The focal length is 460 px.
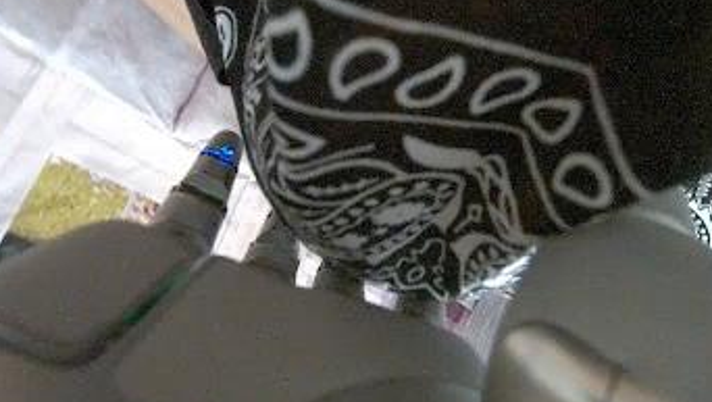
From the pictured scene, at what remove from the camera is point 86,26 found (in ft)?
1.353

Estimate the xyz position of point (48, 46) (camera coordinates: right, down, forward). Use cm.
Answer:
(-24.8, -11.7, 39.9)

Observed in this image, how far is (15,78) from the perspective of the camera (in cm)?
39.0

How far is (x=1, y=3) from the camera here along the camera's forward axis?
0.374 m

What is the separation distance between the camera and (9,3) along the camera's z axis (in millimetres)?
377

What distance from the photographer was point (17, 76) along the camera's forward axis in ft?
1.281

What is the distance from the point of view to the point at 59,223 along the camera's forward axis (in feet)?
1.415

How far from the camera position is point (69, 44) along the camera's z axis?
40.8 centimetres

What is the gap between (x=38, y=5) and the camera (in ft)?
1.275

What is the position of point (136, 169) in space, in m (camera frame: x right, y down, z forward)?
(-0.208, -0.029, 0.466)

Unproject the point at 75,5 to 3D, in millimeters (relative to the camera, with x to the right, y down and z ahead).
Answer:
(-232, -152, 405)

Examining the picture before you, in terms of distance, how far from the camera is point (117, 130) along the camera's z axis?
1.473ft
